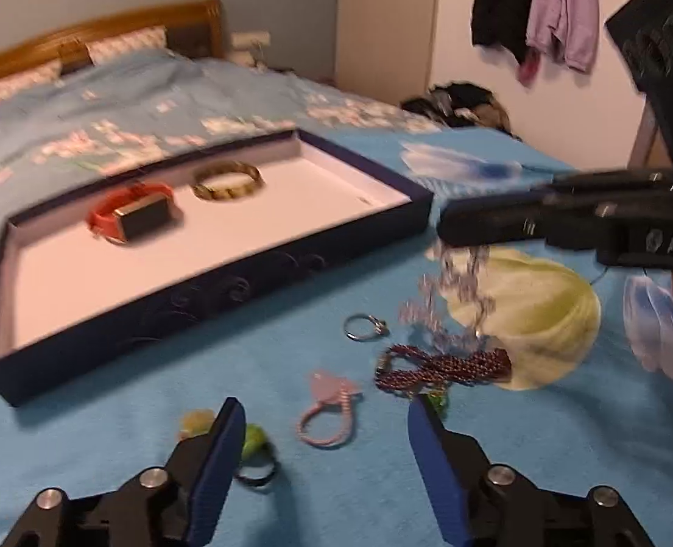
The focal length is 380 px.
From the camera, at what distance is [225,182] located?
0.32m

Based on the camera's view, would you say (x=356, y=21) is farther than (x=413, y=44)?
Yes

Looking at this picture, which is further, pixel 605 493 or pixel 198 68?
pixel 198 68

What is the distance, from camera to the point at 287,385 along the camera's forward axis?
0.16m

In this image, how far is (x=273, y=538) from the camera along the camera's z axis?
4.19 inches

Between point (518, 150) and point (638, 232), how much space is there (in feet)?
1.51

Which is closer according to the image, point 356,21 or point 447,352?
point 447,352

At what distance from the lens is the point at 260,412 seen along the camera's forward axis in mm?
150

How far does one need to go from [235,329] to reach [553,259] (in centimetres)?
23.8

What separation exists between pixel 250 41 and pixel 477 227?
2.52 meters

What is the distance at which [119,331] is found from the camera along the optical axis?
15.3cm

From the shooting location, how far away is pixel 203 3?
5.587 ft

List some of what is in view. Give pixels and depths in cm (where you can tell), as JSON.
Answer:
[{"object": "green-brown bangle", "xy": [226, 181]}, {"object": "orange watch", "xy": [132, 215], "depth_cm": 23.3}, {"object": "silver ring", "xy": [365, 328]}, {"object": "pale purple bead bracelet", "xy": [455, 288]}, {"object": "dark blue tray", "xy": [199, 306], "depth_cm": 17.8}, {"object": "maroon bead bracelet", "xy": [443, 367]}]

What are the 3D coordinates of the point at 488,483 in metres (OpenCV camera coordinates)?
(0.035, 0.047, 0.070)

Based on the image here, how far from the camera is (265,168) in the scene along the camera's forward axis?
0.35 m

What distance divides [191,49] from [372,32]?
112.7cm

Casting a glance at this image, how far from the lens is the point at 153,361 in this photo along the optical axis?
166 millimetres

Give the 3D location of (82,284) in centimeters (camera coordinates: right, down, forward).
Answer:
(-16.6, 0.3, 20.6)
